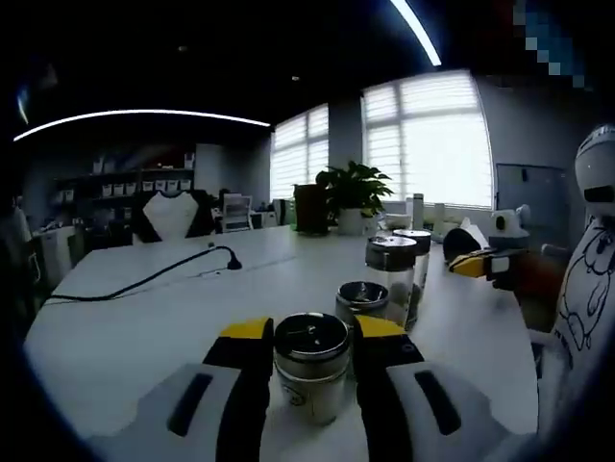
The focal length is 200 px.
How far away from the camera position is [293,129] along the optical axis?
12.275 feet

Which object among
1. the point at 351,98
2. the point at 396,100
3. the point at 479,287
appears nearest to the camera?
the point at 479,287

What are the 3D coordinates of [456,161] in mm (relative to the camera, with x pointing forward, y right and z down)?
(1801, 1631, -776)

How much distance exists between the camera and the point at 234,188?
496.6cm

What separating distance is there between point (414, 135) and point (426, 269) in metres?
2.526

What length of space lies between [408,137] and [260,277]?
2554 mm

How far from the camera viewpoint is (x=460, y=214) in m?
1.802

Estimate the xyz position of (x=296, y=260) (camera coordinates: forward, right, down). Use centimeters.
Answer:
(56.4, -5.1, 8.8)

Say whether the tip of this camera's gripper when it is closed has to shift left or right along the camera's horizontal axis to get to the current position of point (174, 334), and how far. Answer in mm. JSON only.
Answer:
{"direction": "left", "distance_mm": 180}

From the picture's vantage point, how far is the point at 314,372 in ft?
0.301

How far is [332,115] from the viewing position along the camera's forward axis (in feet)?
9.720

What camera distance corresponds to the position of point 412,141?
216.9cm

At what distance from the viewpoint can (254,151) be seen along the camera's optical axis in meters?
4.663

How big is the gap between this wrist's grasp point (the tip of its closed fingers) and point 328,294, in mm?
238

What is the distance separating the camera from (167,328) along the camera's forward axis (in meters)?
0.198

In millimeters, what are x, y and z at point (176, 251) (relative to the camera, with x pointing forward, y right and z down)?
(605, -499, 81)

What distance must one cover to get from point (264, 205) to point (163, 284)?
140.70 inches

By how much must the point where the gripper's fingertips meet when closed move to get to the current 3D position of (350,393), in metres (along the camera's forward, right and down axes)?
(0.010, 0.034, 0.095)

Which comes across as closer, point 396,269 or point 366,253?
point 396,269

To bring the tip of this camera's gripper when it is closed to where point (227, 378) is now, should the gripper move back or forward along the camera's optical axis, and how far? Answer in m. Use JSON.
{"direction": "back", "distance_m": 0.077}

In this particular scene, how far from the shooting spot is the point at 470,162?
1680 mm

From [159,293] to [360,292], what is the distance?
370 mm

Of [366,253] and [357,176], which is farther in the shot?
[357,176]

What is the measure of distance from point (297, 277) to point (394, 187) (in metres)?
2.373

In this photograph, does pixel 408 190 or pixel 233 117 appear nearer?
pixel 408 190

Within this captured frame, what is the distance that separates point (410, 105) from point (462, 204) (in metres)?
1.429

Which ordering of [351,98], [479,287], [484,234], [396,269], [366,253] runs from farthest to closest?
[351,98] > [484,234] > [479,287] > [366,253] > [396,269]
